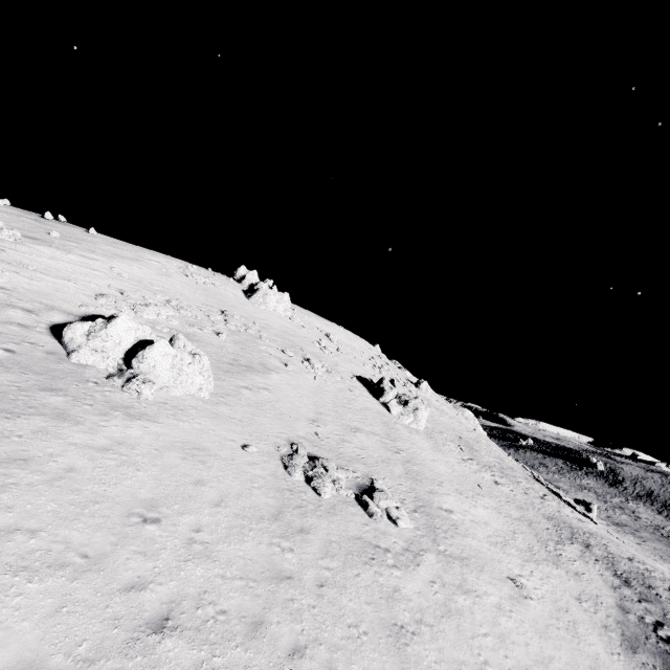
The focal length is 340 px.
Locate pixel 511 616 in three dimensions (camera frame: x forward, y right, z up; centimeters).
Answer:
(1373, 723, -1152)

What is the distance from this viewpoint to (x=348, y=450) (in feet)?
68.0

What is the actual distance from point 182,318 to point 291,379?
996 cm

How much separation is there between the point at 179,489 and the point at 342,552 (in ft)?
20.6

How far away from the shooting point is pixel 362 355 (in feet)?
177

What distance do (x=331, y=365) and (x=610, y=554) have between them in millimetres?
27195

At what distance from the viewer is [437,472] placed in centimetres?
2514

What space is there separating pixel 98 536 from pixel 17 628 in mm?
2330

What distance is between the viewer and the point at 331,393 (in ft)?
96.0

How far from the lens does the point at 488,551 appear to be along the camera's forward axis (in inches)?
706

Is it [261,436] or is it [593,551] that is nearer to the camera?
[261,436]

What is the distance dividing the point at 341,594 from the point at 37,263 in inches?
1104

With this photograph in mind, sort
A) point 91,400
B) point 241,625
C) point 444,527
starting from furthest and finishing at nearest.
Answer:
1. point 444,527
2. point 91,400
3. point 241,625

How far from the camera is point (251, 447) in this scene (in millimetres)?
15516

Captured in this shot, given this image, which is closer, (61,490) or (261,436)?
(61,490)

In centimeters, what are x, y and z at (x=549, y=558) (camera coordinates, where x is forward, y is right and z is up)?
(2053, 1312, -1370)

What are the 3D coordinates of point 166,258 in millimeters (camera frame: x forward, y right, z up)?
(41625, -20878, 9561)

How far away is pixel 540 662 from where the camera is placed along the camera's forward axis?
1206cm

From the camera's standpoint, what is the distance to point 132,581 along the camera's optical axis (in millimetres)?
7934

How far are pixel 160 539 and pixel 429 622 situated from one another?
915 cm

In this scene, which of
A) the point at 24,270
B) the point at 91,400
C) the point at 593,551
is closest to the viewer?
the point at 91,400

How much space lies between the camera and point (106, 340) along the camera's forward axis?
52.0 feet

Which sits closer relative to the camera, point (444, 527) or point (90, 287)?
point (444, 527)
